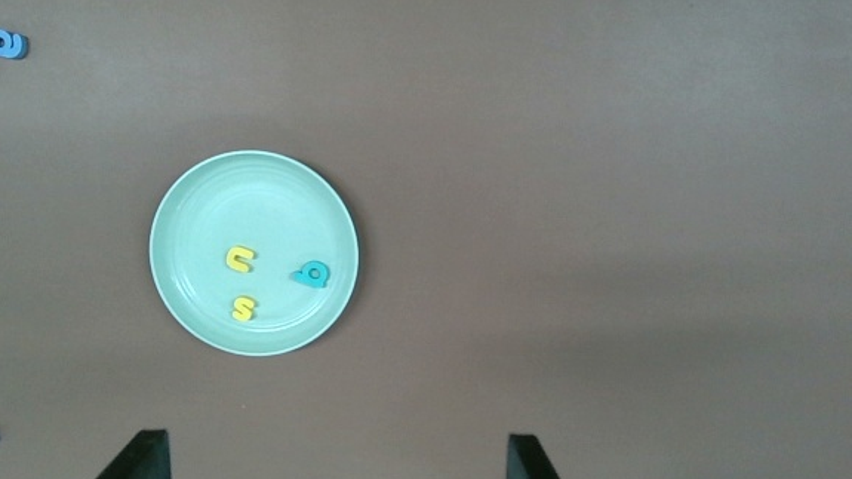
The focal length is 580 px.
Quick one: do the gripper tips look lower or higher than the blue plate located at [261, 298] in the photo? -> In the photo, the gripper tips appear lower than the blue plate located at [261, 298].
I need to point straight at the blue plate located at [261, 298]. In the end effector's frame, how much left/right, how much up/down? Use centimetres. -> To line the gripper up with the blue plate located at [261, 298] in its own frame, it should move 10.5 cm left and 4.8 cm down.
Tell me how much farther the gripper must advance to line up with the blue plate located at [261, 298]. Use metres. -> Ignoring sideways offset, the blue plate located at [261, 298] is ahead of the fingertips along the tool axis by 0.406 m.
